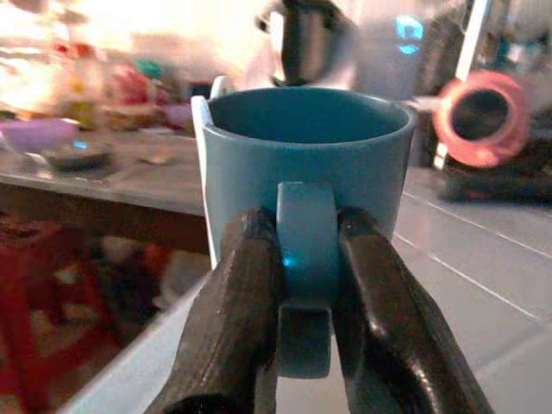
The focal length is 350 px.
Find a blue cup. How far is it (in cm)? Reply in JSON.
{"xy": [304, 153], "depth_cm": 8.8}
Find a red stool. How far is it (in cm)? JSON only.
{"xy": [31, 262], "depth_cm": 84.5}
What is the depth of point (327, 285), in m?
0.07
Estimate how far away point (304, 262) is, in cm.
7.3
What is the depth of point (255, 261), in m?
0.07
